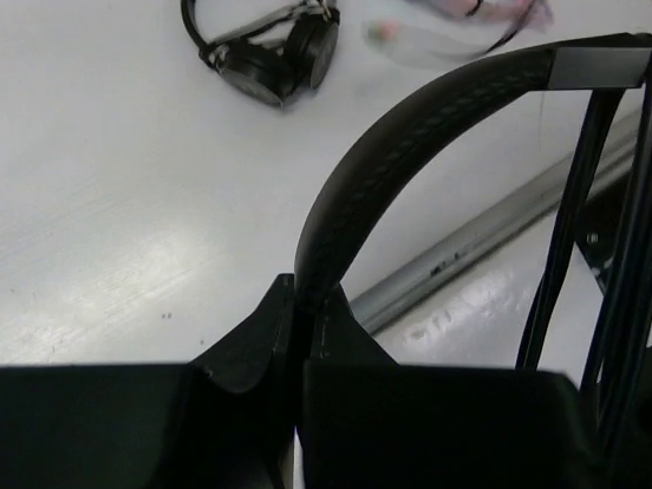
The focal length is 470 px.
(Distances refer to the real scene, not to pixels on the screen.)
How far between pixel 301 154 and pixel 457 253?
0.198 m

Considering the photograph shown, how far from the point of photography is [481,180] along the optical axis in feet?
1.682

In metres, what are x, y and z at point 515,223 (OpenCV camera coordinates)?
(0.213, -0.023, 0.519)

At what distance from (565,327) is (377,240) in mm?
240

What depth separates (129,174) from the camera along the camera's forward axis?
43.3 centimetres

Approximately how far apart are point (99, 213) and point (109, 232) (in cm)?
1.9

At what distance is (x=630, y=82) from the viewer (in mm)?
103

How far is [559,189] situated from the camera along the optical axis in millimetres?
535

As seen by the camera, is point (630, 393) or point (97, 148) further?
point (97, 148)

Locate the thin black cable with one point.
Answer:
[643,186]

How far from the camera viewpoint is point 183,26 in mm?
454

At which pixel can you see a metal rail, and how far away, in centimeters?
(471, 245), 50.5 centimeters

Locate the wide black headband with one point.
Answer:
(425, 113)

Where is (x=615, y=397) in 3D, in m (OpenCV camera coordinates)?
(0.076, 0.040, 0.121)

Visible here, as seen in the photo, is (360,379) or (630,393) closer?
(360,379)

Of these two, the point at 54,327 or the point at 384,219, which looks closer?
the point at 54,327

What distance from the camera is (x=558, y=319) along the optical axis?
0.517 metres

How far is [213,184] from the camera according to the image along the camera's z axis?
0.449m

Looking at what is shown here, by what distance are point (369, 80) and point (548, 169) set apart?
234mm

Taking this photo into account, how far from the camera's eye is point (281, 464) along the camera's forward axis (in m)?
0.087
